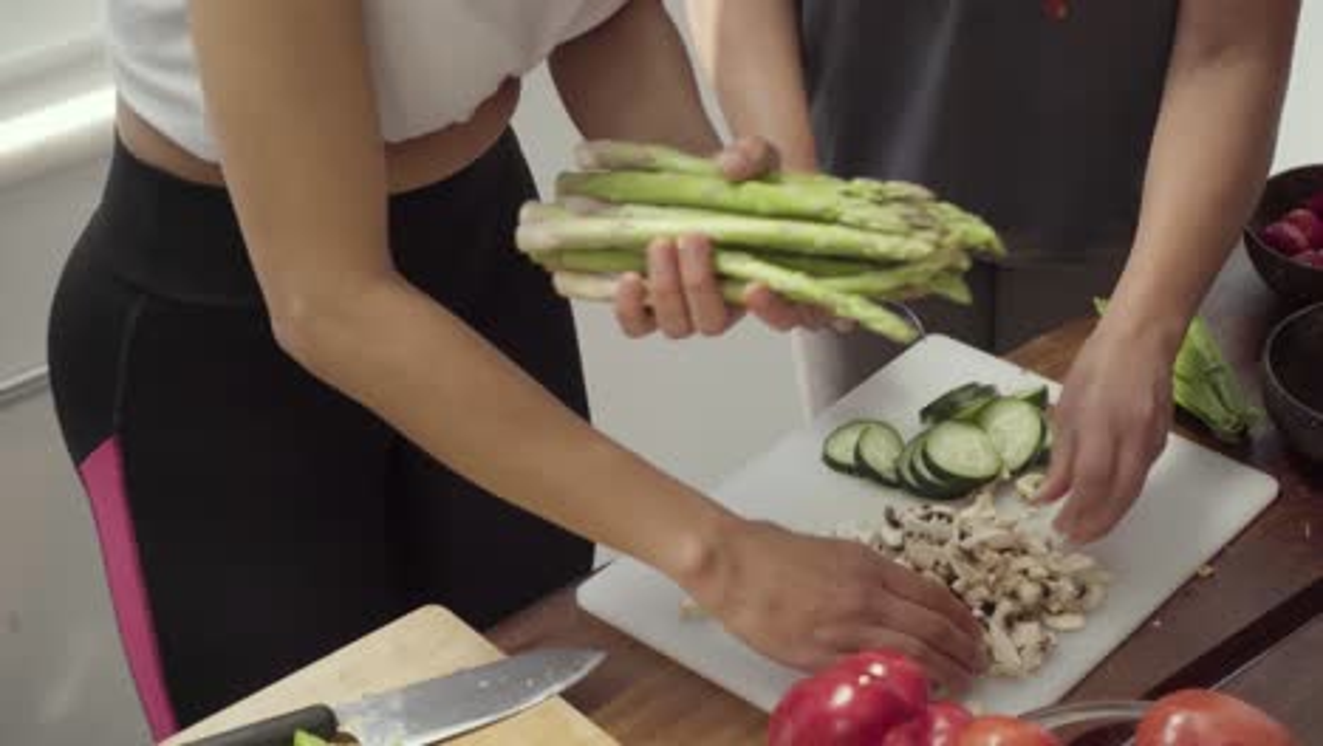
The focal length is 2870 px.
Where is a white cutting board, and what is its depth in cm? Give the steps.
Location: (829, 501)
Edge pixels: (580, 591), (1270, 501)
Size in the image = √((1270 - 580)² + (591 - 501)²) = 696 px
Actual size ≈ 35.4 cm
Depth = focal length × actual size / size in the image = 2870 × 35.4 / 696 = 146.0 cm
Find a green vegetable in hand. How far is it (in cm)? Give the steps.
Location: (759, 233)
Edge pixels: (521, 210), (996, 255)
Size in the image = √((996 - 521)² + (255 - 210)²) = 477 px
Actual size ≈ 21.1 cm
Depth = focal length × actual size / size in the image = 2870 × 21.1 / 477 = 127.0 cm
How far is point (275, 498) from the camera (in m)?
1.47
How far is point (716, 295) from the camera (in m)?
1.27
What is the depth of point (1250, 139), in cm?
154.1
